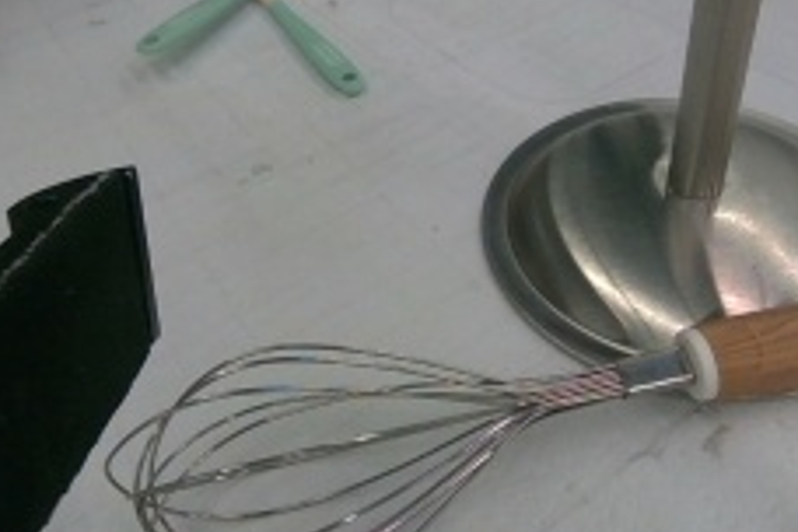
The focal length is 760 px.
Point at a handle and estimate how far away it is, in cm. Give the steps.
Position in the image: (789, 348)
Edges: (778, 311), (794, 390)
Apparent size = √((794 − 778)² + (390 − 311)²) = 81 px
Physical size ≈ 2.1 cm
Distance = focal length × physical size / apparent size = 760 × 2.1 / 81 = 19.7 cm
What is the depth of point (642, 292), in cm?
24.6
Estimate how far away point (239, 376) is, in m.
0.239
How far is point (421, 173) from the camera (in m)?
0.309
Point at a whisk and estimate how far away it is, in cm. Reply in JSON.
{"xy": [341, 435], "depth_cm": 22.0}
